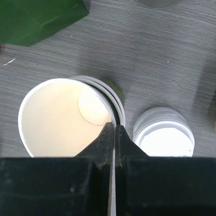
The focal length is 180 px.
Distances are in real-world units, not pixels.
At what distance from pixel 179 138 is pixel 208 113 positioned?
0.253 feet

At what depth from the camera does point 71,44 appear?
0.278 meters

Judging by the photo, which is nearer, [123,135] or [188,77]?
[123,135]

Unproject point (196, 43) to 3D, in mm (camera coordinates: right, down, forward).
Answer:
(132, -97, 256)

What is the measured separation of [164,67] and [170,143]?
11.5cm

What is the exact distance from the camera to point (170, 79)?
27.2 cm

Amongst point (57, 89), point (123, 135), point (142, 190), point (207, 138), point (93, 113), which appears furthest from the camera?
point (207, 138)

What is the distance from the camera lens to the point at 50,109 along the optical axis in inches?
6.98

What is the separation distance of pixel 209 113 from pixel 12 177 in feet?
0.995

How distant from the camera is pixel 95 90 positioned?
0.132 metres

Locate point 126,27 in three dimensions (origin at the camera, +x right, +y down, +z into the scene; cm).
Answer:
(2.8, -12.2, 26.3)

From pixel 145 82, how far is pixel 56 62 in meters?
0.145

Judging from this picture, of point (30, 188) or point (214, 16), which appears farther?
point (214, 16)

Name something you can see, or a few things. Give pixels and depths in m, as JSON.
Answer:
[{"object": "stacked green paper cups", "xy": [54, 117], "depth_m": 0.184}]

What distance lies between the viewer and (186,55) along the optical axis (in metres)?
0.261

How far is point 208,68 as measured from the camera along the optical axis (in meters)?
0.261

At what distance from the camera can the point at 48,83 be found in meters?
0.139

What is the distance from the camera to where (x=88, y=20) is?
26.8cm
